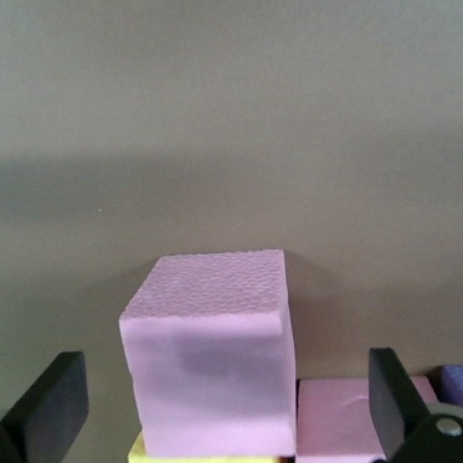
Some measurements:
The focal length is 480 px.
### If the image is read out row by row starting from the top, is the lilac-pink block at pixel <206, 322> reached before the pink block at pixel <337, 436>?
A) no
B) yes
B

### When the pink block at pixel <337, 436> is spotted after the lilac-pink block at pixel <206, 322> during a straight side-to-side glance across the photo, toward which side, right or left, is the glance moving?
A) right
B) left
A

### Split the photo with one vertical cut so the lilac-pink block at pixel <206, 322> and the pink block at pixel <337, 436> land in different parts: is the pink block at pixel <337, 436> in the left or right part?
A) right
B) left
A

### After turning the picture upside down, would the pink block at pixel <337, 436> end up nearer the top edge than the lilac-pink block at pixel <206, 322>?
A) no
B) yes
B

